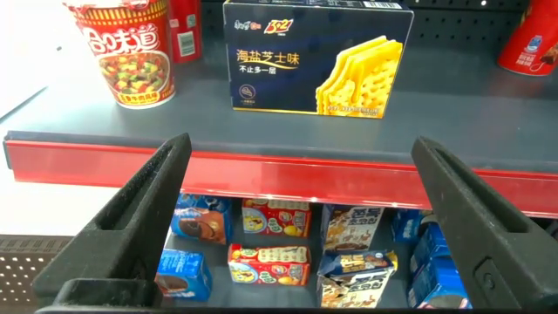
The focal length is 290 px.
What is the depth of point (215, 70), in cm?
35.4
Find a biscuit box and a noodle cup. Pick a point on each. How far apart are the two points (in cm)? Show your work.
Biscuit box: pixel (315, 49), depth ~ 24.4 cm
Noodle cup: pixel (123, 25), depth ~ 23.6 cm
Gap across the image ~ 16.2 cm
Depth gap = 24.4 - 23.6 = 0.8 cm
Distance = sqrt(gap across the image**2 + depth gap**2) = sqrt(16.2**2 + 0.8**2) = 16.2 cm
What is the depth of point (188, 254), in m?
0.50
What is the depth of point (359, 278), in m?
0.43
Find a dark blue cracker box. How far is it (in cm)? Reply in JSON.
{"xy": [183, 278], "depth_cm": 47.9}
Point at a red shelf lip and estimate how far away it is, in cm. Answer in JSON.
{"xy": [369, 183], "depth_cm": 23.7}
